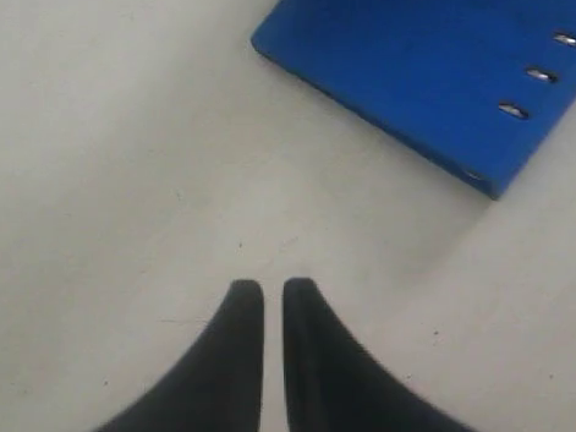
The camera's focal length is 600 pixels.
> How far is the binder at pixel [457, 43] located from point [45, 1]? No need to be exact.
Close to 28 centimetres.
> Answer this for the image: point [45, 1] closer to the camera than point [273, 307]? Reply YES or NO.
NO
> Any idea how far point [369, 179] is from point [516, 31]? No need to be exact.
approx 9 centimetres
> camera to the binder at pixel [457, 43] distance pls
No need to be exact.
About 28 centimetres from the camera.
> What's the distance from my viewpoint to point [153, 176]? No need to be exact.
That's 33 centimetres.
